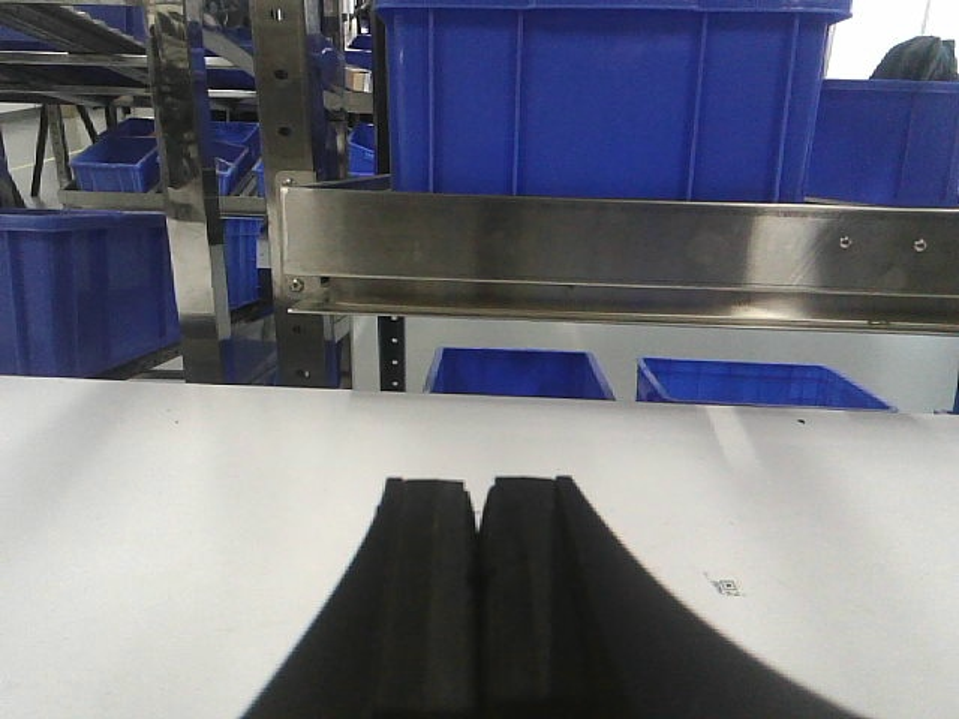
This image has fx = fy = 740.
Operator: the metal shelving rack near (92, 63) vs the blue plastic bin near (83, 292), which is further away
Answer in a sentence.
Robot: The metal shelving rack is deeper.
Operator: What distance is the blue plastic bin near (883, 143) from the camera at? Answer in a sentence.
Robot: I'd say 106.3 cm.
